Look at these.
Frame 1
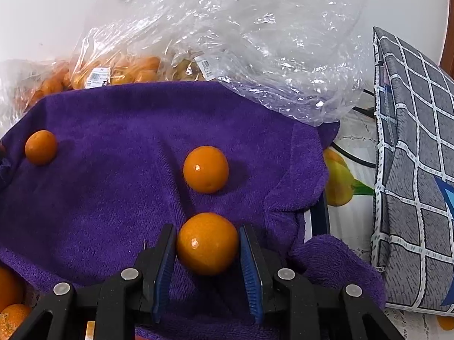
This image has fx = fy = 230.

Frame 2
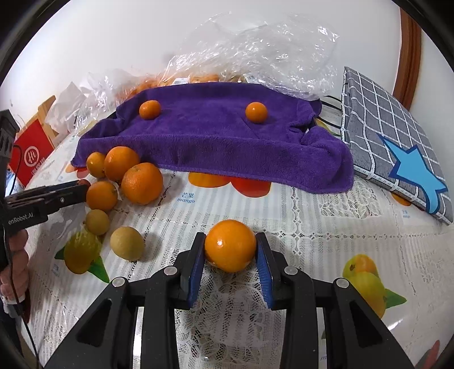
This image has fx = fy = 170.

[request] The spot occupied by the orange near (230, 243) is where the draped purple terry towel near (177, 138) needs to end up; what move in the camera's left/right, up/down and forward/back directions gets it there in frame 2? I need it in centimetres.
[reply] 5.2 centimetres to the right; 8.2 centimetres down; 6.2 centimetres back.
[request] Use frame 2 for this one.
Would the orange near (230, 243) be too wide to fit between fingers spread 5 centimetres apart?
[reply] No.
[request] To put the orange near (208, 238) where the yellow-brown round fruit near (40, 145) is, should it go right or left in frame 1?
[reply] Left.
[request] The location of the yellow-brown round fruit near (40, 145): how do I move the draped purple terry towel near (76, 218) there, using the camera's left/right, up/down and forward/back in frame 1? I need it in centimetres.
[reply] 6.9 centimetres to the left; 6.4 centimetres up; 3.4 centimetres forward.
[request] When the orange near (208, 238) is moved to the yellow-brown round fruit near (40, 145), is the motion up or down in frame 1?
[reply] Up.
